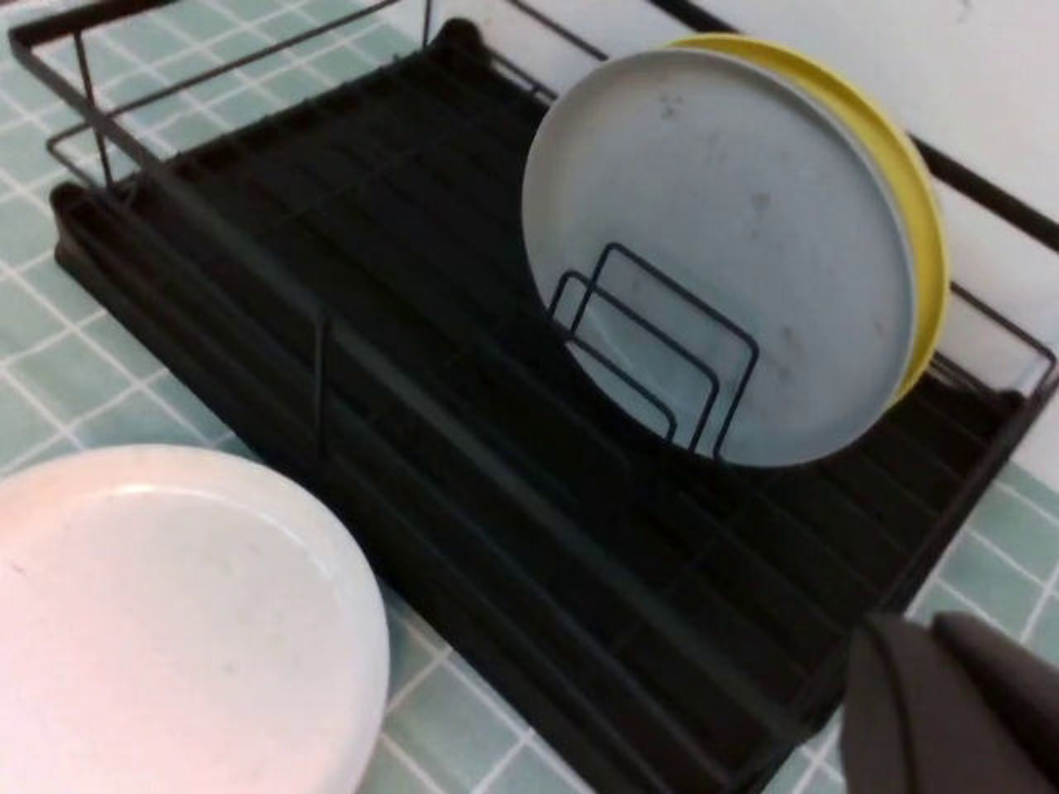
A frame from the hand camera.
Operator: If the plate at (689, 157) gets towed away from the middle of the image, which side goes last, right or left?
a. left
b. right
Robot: a
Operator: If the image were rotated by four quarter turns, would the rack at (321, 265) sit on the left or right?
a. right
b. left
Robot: b
